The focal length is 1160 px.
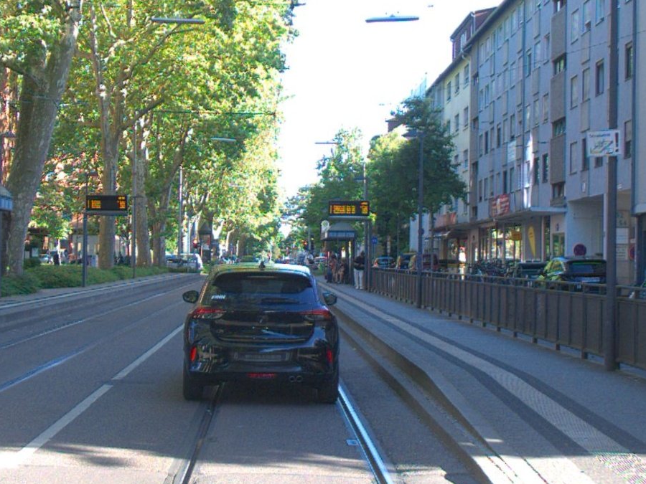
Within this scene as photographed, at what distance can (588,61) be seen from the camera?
49509 millimetres

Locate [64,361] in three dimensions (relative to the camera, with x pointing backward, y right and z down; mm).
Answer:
(-16571, -3750, 1659)

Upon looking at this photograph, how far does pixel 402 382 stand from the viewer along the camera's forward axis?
13.5 metres

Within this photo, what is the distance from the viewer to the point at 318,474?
327 inches

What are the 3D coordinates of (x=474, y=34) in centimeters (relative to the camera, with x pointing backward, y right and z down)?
(-7367, 949, -1246)

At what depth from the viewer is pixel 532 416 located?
1001 cm

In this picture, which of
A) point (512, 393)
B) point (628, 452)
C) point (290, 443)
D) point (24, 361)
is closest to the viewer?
point (628, 452)

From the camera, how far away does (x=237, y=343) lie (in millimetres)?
11940

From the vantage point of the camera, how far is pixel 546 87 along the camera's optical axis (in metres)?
56.5

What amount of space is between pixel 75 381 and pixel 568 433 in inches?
269

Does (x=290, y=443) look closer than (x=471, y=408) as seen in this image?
Yes

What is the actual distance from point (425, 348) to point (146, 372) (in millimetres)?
3727

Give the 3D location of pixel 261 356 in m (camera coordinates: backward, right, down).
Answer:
(-11.62, -0.62, 1.10)

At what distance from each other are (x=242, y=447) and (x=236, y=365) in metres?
2.32

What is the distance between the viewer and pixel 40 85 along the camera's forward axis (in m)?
36.2

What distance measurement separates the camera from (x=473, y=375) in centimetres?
1224

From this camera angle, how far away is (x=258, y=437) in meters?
9.93

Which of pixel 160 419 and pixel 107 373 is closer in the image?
pixel 160 419

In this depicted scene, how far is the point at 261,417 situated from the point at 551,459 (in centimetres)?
351

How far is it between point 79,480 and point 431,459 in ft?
8.96

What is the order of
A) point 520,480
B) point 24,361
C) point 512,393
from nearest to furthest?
1. point 520,480
2. point 512,393
3. point 24,361

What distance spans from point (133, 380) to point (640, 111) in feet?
103
